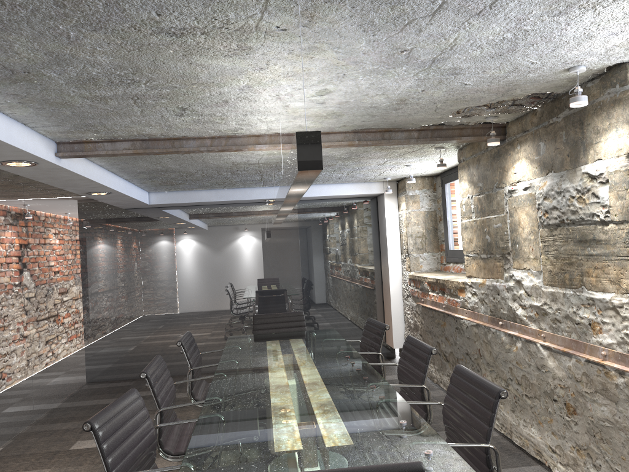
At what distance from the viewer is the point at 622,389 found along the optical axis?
254 cm

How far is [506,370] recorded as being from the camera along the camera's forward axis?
376 cm

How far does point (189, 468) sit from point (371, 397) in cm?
98

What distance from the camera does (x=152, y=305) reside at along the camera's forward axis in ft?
21.3

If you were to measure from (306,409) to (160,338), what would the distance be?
177 inches

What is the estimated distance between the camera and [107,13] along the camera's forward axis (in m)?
1.64

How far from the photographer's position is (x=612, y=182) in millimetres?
2504

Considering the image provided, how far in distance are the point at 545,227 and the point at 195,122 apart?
2087 millimetres

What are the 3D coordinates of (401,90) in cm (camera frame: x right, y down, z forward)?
(42, -71, 264)

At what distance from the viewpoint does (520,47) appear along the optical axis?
215cm

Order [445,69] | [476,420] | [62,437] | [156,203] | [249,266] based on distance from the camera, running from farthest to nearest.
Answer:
[249,266] → [156,203] → [62,437] → [445,69] → [476,420]

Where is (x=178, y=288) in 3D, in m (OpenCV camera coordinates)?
(-1.63, 0.63, 6.52)

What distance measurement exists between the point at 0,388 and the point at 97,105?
2.91 meters

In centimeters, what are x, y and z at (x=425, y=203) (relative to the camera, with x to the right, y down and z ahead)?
(125, -37, 609)

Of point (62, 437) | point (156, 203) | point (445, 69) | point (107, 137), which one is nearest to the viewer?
point (445, 69)

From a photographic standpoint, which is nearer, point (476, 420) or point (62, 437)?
point (476, 420)

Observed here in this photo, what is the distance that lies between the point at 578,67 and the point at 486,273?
1892 millimetres

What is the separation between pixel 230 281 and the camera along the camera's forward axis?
658 cm

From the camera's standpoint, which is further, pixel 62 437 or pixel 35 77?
pixel 62 437

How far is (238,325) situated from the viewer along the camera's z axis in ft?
21.6

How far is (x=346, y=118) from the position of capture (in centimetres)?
316

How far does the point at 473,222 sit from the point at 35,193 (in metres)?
4.04

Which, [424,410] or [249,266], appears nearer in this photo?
[424,410]
